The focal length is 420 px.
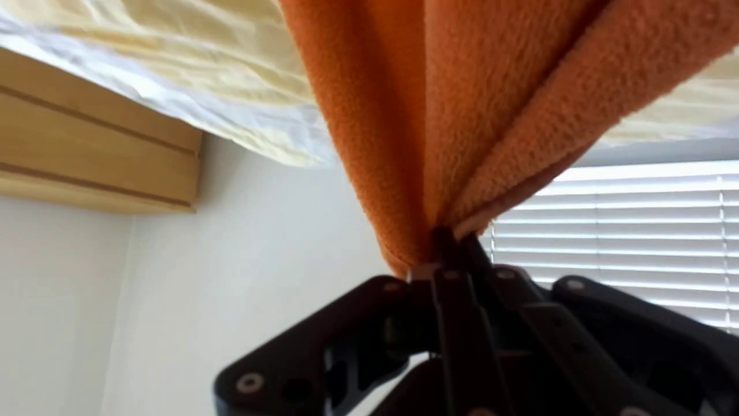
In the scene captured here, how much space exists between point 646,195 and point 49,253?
2012 mm

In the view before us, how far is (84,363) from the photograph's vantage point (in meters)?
1.71

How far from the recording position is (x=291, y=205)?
5.119ft

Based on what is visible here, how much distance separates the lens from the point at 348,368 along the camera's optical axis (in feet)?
0.34

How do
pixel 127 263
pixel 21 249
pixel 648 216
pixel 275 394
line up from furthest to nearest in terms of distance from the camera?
pixel 127 263, pixel 21 249, pixel 648 216, pixel 275 394

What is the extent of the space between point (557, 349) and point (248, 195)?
1.68 meters

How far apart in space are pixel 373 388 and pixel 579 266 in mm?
1021

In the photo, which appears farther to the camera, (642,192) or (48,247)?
(48,247)

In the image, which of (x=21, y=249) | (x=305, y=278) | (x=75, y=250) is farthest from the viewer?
(x=75, y=250)

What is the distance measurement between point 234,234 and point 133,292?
60.2 cm

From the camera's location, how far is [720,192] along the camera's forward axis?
0.91 metres

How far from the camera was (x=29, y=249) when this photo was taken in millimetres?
1596

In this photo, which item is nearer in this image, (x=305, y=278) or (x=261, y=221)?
(x=305, y=278)

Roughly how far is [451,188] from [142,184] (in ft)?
5.98

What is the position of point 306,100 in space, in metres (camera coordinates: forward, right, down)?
(0.783, -0.123, -0.203)

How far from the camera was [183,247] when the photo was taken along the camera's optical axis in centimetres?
178.0

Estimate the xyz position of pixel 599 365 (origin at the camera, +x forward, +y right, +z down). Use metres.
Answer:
(0.081, 0.043, 0.030)

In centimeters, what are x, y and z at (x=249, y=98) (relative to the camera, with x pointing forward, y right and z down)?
(78.1, -22.8, -20.5)

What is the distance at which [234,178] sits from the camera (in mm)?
1753

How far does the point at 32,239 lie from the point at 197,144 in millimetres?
716

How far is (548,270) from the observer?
1035 mm

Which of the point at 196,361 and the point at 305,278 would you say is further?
the point at 196,361

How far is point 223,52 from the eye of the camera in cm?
62.0
